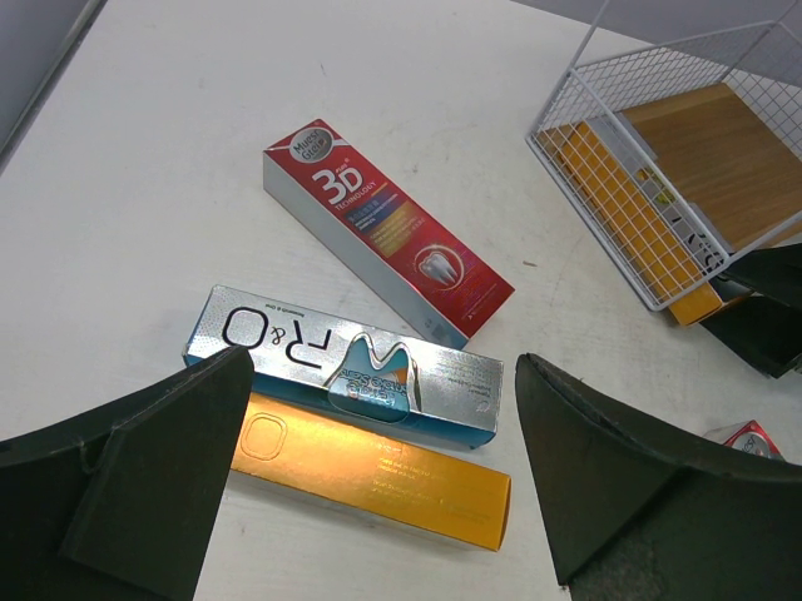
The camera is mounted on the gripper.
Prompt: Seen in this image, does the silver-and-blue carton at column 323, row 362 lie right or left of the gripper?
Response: left

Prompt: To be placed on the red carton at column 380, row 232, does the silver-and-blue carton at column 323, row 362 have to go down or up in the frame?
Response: up

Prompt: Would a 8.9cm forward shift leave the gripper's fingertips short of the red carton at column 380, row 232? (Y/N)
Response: Y.

